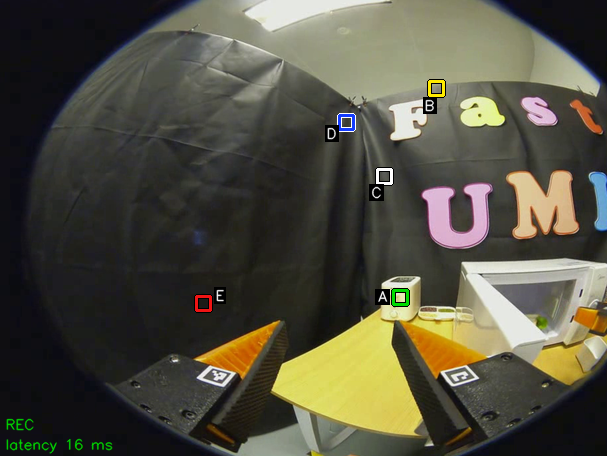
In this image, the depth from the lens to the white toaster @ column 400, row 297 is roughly 65.7 cm.
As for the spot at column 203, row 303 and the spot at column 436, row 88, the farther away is the spot at column 436, row 88.
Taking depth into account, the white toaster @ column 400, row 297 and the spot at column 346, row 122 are 104.8 cm apart.
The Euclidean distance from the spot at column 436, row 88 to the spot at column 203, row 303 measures 158.6 cm.
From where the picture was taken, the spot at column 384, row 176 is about 100.3 cm away.
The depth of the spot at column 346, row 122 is 104.8 cm.
